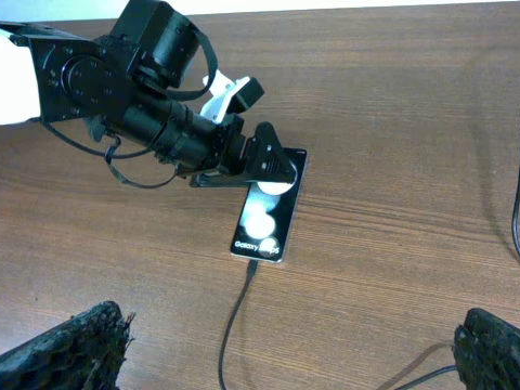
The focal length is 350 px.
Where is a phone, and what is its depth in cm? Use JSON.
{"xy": [260, 237], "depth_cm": 45.4}
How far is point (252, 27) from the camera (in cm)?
66.2
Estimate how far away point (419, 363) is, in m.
0.36
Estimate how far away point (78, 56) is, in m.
0.25
